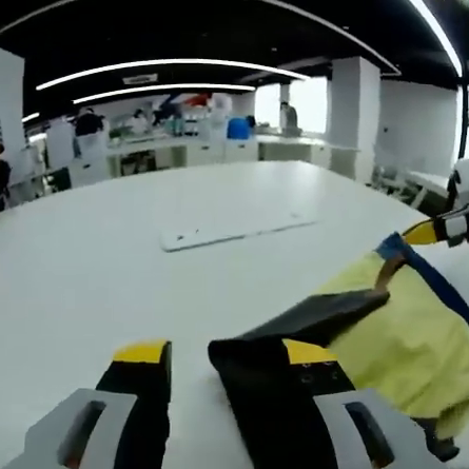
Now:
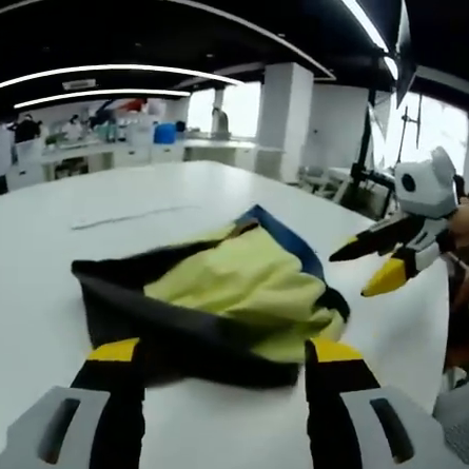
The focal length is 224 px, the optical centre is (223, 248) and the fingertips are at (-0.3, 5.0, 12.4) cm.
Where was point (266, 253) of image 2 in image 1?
[437, 312]
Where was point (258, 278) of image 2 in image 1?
[450, 356]
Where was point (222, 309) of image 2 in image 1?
[428, 407]
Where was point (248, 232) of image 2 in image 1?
[399, 273]
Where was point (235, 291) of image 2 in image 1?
[427, 374]
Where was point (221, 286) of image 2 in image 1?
[408, 364]
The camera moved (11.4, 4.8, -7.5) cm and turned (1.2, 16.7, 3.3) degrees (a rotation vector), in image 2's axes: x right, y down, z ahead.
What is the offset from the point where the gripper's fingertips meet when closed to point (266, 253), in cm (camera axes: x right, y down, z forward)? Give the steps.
Same point in image 1: (437, 312)
Lens distortion: too large to triangulate
Estimated depth ≈ 25.5 cm
Right of the camera = (x - centre x) × depth / focal length = (266 - 223) × 25.5 / 224 = 4.9 cm
Down from the camera = (y - centre y) × depth / focal length = (253 - 248) × 25.5 / 224 = 0.6 cm
From the fingertips = (right, down, depth) - fingertips = (4.9, 0.6, 25.5) - (-0.3, 5.0, 12.4) = (5.2, -4.4, 13.1) cm
Would closing now pinch that exact spot? no
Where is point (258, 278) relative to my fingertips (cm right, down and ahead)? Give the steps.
Same point in image 1: (450, 356)
Lens distortion: too large to triangulate
Estimated depth ≈ 21.2 cm
Right of the camera = (x - centre x) × depth / focal length = (258 - 223) × 21.2 / 224 = 3.3 cm
Down from the camera = (y - centre y) × depth / focal length = (278 - 248) × 21.2 / 224 = 2.8 cm
From the fingertips = (right, down, depth) - fingertips = (3.3, 2.8, 21.2) - (-0.3, 5.0, 12.4) = (3.6, -2.2, 8.8) cm
Would closing now pinch that exact spot? no
